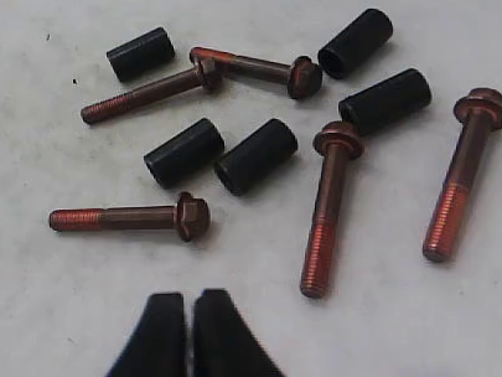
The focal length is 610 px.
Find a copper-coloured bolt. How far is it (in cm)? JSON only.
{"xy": [187, 216], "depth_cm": 24.1}
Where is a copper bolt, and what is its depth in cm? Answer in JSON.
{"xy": [300, 77], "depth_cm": 27.7}
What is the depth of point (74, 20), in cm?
36.2
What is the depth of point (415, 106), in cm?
25.5
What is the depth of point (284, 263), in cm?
22.6
